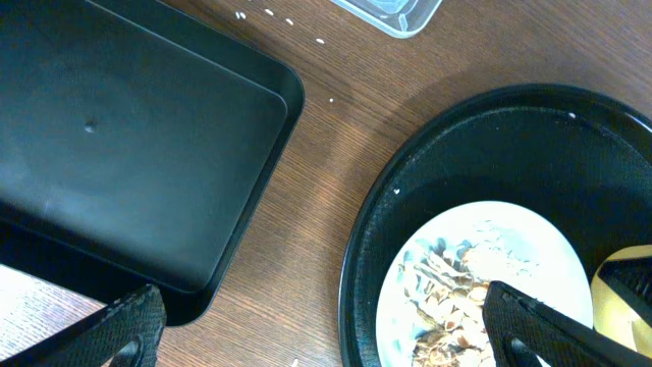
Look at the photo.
jaw tip to the shallow black tray at 540,147 distance: 28.5 centimeters
